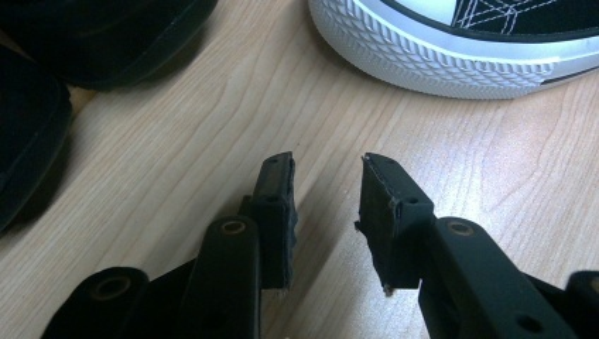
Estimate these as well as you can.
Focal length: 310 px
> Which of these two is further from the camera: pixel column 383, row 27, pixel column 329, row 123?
pixel column 329, row 123
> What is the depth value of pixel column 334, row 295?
4.8 in
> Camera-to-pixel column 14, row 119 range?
4.0 in
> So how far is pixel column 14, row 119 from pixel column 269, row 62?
4.0 in
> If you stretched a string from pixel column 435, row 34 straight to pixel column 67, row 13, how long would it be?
5.0 in
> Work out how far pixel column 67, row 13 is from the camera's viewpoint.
3.9 in
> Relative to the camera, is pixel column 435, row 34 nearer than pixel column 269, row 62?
yep
